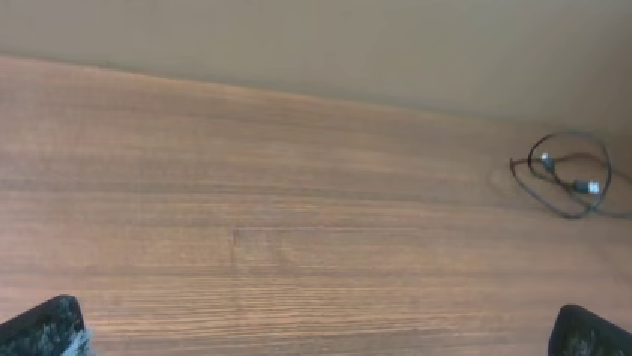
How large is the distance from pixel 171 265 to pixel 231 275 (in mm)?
42

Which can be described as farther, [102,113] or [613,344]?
[102,113]

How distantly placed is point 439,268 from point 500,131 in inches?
14.56

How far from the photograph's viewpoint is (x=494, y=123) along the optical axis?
72.0cm

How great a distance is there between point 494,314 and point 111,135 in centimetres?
36.5

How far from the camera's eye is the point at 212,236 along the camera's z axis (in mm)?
374

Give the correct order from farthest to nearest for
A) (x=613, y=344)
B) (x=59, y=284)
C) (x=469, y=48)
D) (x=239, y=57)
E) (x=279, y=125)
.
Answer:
(x=469, y=48) > (x=239, y=57) > (x=279, y=125) > (x=59, y=284) > (x=613, y=344)

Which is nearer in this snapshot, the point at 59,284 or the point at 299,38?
the point at 59,284

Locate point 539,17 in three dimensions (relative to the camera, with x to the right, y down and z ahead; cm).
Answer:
(31.6, -22.7, 66.9)

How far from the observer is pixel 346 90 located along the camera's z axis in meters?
0.670

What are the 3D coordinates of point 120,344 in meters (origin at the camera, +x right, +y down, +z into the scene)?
(-0.110, 0.094, 0.281)

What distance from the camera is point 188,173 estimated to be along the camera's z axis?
17.04 inches

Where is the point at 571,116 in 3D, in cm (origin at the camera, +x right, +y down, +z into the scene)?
(41.9, -10.1, 78.3)

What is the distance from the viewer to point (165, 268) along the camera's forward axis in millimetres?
336

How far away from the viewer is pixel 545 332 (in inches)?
14.71

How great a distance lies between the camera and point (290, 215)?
16.49 inches

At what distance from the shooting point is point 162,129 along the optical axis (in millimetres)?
483

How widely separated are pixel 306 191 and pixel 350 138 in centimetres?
13.5

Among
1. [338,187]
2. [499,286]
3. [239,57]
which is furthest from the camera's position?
[239,57]

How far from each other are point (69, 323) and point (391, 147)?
504mm

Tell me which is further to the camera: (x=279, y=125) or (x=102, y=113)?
(x=279, y=125)

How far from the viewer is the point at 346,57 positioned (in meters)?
0.642

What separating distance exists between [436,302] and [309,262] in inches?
3.94
